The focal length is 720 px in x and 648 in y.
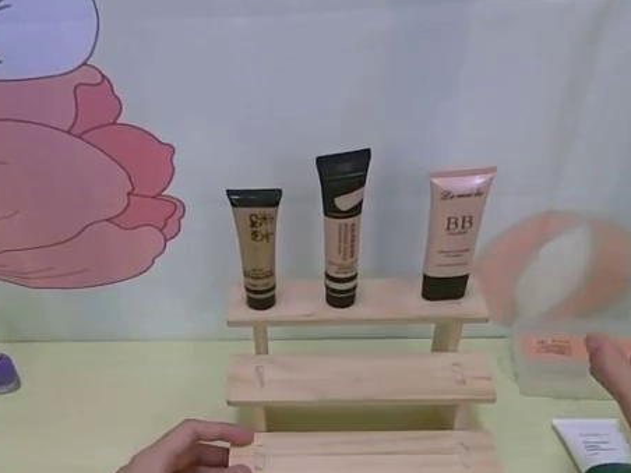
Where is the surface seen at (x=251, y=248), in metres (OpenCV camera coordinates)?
(-0.046, 0.010, 0.517)

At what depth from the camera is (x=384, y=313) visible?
559 millimetres

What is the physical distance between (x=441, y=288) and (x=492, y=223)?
0.09 m

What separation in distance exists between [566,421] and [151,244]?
1.270 feet

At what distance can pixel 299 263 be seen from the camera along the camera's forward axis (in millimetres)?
604

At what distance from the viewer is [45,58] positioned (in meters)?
0.52

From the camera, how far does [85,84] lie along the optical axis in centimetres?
53.1

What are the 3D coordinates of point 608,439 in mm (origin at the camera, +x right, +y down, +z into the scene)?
(231, 177, 561)

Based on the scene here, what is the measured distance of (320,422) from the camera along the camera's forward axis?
64.0 centimetres

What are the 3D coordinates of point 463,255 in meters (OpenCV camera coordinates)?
(0.108, 0.016, 0.542)

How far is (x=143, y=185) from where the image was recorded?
0.59m

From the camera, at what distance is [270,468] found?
0.51 meters

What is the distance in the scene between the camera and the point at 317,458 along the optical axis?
1.704ft

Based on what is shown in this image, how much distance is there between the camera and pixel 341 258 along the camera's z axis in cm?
52.4
